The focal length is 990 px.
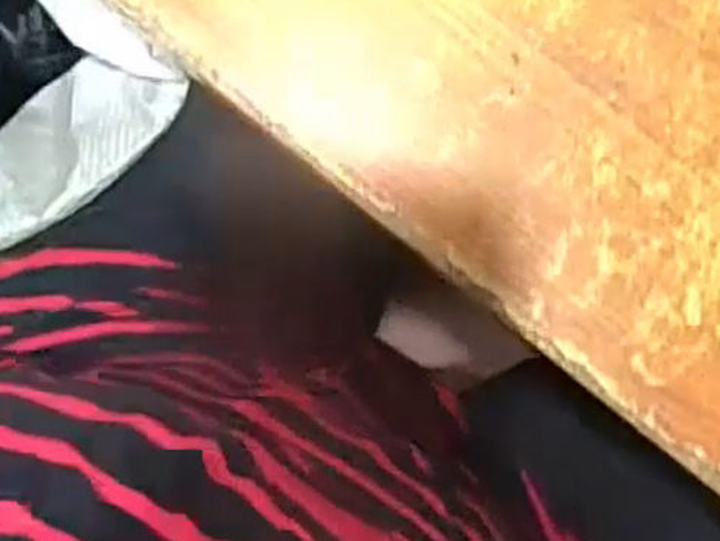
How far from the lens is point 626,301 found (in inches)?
15.02

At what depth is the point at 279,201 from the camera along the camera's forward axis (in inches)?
21.31

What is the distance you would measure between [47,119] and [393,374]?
0.775ft

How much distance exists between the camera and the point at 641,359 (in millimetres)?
383

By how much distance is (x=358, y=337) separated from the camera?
55.8 centimetres

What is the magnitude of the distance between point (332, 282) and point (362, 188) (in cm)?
18.5

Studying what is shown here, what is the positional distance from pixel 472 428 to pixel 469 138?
0.226 metres

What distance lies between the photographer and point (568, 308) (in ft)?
1.245

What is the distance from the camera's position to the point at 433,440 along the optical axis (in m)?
0.555

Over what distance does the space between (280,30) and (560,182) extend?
12.2 cm

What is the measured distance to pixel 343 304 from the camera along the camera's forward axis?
0.555m

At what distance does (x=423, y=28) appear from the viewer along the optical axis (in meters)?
0.375

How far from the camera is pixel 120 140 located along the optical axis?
0.458 metres

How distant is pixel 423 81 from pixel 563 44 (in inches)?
2.23

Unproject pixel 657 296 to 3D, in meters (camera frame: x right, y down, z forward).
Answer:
(0.112, 0.009, 0.382)

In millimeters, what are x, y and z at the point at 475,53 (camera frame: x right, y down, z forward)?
(45, -84, 376)

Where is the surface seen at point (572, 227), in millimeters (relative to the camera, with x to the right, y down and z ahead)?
(80, -17, 378)

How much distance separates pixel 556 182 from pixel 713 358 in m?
0.088
